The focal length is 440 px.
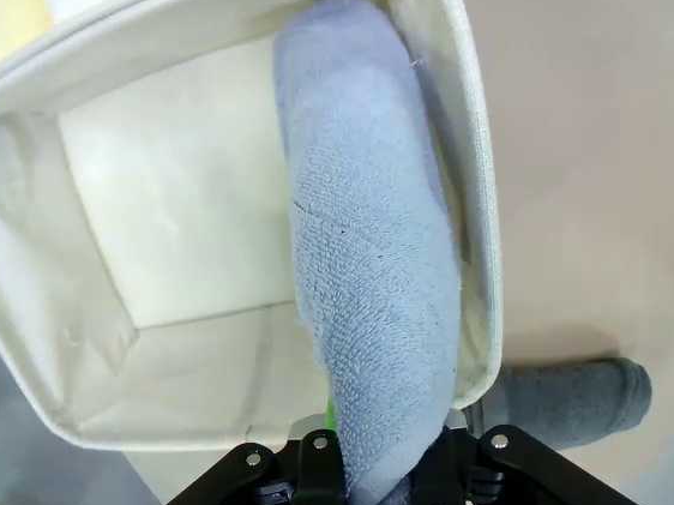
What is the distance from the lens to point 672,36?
249 mm

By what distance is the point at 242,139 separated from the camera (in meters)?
0.291

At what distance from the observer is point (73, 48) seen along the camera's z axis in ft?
0.478

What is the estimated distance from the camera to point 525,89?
0.278 m

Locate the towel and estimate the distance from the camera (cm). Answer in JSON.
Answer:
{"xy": [368, 274], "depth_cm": 11.7}

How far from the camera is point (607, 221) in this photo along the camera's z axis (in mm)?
316

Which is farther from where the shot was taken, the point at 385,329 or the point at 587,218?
the point at 587,218

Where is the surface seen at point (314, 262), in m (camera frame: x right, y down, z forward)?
(-0.006, 0.003, 0.126)

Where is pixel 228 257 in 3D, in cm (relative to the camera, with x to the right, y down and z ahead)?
(-8.3, 0.3, 32.6)

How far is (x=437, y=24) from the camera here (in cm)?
15.7

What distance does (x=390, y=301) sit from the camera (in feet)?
0.374

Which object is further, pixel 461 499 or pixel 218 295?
pixel 218 295

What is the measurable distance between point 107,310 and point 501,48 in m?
0.357

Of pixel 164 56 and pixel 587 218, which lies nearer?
pixel 164 56

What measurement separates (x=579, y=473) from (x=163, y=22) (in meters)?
0.215

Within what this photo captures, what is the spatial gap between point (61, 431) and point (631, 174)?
46.8 centimetres

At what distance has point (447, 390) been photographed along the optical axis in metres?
0.111

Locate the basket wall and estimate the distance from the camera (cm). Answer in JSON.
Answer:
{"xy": [476, 178], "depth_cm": 16.8}

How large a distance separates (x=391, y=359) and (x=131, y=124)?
268 millimetres
